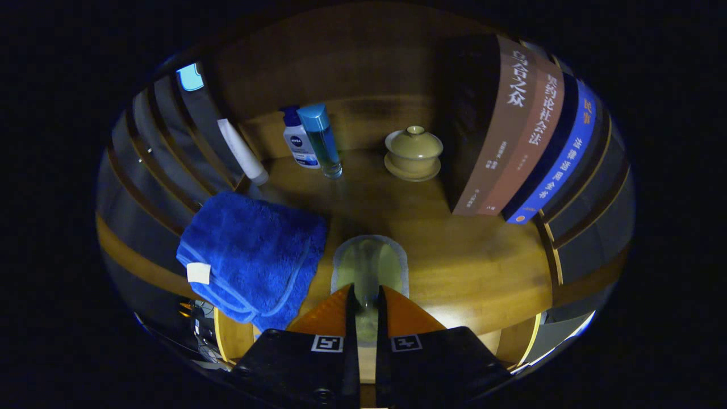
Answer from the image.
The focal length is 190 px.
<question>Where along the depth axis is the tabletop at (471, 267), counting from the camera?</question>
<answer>It's 7.6 inches away.</answer>
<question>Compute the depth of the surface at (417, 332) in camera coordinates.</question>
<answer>About 2.7 inches.</answer>
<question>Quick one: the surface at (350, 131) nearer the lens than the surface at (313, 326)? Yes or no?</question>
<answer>no</answer>
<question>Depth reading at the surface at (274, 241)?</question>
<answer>It's 6.8 inches away.</answer>
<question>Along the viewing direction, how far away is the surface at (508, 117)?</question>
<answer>It's about 3.8 inches away.</answer>
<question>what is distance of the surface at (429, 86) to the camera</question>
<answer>Maybe 8.0 inches.</answer>
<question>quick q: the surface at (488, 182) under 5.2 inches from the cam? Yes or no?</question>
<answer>no</answer>
